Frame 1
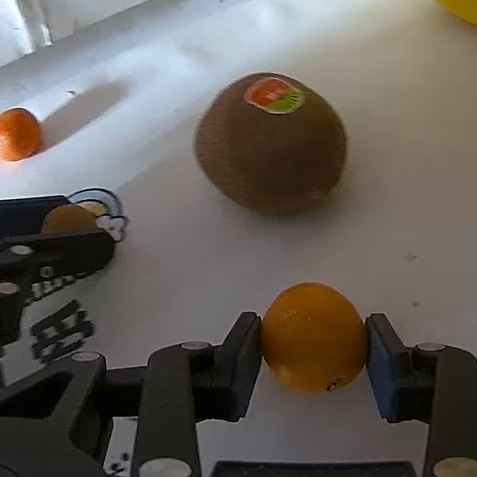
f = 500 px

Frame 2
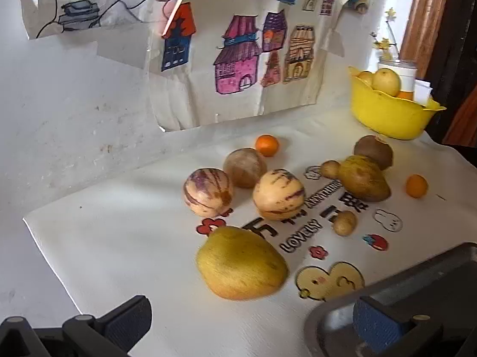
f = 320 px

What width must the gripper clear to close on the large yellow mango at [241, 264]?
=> 0.065 m.
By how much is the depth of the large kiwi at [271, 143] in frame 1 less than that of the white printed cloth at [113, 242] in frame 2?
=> 0.087 m.
